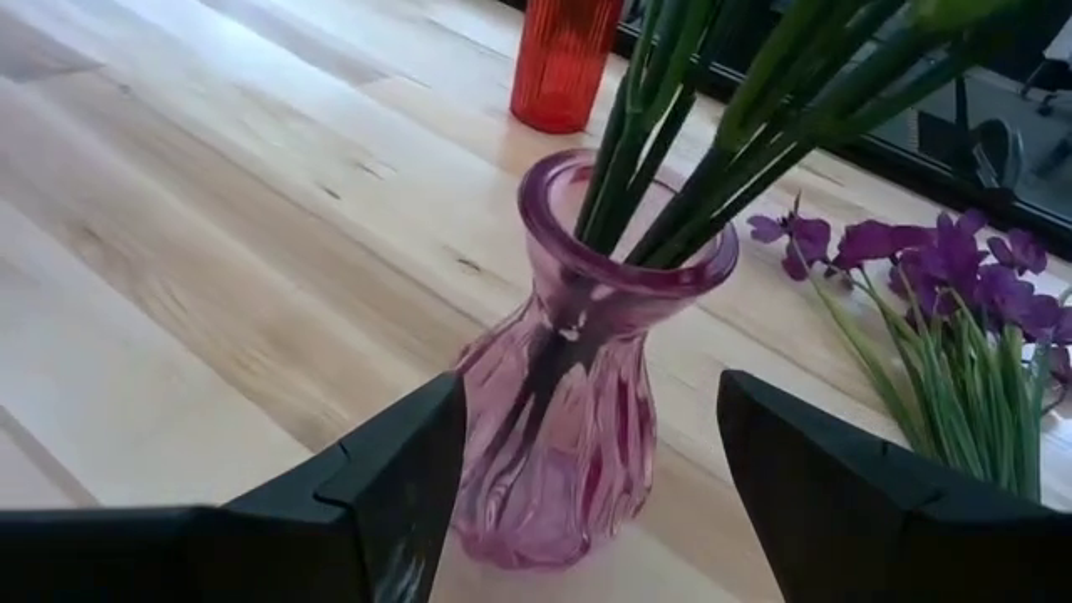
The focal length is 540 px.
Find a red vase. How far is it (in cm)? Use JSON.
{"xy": [548, 57], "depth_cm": 30.9}
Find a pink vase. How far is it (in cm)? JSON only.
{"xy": [560, 441], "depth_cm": 11.7}
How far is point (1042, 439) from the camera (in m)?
0.236
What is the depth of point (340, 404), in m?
0.178
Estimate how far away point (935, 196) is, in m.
0.387
